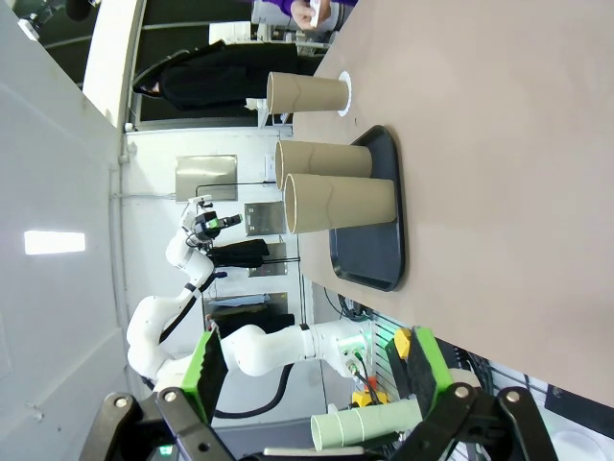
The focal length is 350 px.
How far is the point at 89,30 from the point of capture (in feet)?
11.07

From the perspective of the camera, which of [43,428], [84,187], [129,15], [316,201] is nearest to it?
[316,201]

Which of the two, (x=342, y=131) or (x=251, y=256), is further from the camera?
(x=251, y=256)

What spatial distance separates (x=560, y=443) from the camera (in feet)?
0.99

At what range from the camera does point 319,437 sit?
0.65 meters

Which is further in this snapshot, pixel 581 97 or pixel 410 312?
pixel 410 312

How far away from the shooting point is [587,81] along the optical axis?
0.584 ft

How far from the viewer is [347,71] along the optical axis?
0.65 meters

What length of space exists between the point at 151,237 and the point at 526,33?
4350 millimetres

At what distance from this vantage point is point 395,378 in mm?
808

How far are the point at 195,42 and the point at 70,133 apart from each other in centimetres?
239.8

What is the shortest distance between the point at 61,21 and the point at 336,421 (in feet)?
18.16

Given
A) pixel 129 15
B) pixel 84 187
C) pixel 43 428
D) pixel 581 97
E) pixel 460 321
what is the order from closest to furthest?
pixel 581 97 → pixel 460 321 → pixel 43 428 → pixel 84 187 → pixel 129 15

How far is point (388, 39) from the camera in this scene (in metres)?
0.47

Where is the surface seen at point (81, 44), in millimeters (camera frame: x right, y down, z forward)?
(-3042, -2621, 3376)

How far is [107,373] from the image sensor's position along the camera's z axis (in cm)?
306.5

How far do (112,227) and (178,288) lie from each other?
3.656 ft

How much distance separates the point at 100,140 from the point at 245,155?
6.087ft

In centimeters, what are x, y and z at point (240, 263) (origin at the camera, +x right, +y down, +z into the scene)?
(-81.6, 27.4, 408.5)

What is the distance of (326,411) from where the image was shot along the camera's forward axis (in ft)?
15.51

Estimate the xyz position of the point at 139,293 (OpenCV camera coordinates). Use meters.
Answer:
(-2.101, 0.654, 3.927)

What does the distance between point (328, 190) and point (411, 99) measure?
0.17 m

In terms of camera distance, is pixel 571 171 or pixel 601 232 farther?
pixel 571 171
